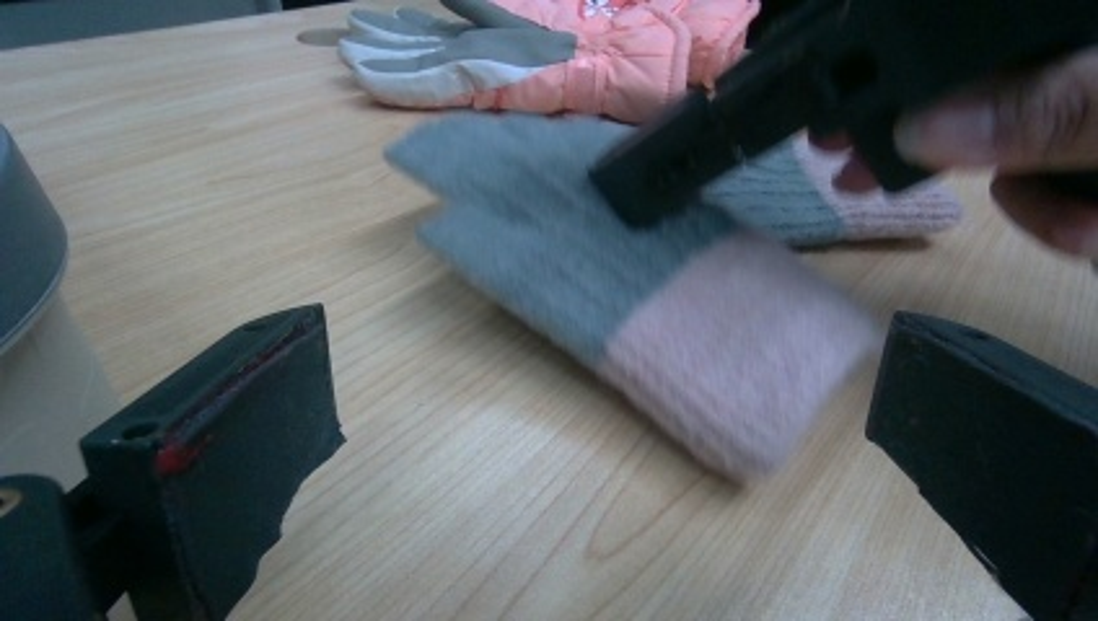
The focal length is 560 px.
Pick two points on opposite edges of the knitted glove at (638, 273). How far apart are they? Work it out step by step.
Real size ≈ 15.1 cm
Endpoints: (442, 121), (817, 411)
Apparent size = sqrt((817 - 442)^2 + (411 - 121)^2) = 474 px
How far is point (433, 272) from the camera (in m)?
0.207
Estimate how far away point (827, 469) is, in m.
0.152
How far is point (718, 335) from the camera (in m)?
0.155
